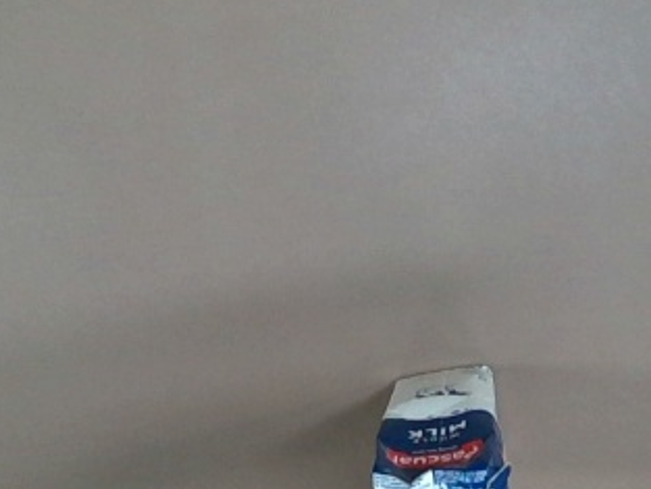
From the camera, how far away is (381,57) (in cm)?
58.6

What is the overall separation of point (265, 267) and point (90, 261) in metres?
0.134

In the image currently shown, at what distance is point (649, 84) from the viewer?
564 millimetres

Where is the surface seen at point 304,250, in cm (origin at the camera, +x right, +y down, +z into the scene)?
(-1.5, 0.5, 60.7)

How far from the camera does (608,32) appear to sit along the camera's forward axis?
1.851 ft

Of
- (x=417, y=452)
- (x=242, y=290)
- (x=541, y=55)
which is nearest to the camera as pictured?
(x=417, y=452)

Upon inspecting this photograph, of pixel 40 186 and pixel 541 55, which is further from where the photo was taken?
pixel 40 186

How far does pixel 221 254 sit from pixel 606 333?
0.295m

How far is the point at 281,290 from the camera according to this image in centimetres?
61.2

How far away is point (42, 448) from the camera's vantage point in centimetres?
64.8

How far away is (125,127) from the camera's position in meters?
0.614

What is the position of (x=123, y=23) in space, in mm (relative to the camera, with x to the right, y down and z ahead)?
(-145, -159, 607)

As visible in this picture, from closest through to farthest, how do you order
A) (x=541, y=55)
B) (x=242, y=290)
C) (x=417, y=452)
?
(x=417, y=452)
(x=541, y=55)
(x=242, y=290)

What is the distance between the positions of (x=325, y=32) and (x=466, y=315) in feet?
0.756

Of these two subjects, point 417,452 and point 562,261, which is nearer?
point 417,452

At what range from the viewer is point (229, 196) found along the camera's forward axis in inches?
24.01

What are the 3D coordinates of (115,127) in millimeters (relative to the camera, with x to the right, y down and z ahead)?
(-154, -85, 615)

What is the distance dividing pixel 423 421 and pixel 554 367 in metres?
0.149

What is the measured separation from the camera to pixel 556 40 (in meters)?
0.569

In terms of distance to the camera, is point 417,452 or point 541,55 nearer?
point 417,452

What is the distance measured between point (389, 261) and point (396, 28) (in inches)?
6.61

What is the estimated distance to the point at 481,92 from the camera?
0.580 meters

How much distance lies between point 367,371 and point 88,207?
0.800ft
